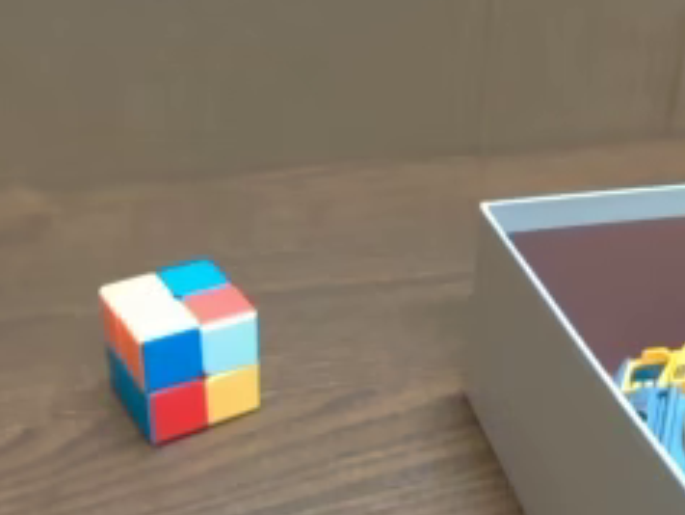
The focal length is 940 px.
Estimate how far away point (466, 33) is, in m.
0.606
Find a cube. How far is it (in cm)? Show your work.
Location: (177, 313)
Edges: (161, 269), (206, 427)
Apparent span = √((206 − 161)² + (427 − 269)²) = 164 px
True span ≈ 6.8 cm
Distance from the camera = focal length × true span ÷ apparent span = 940 × 6.8 ÷ 164 = 39.0 cm
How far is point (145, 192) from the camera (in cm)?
59.2
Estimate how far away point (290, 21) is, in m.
0.579
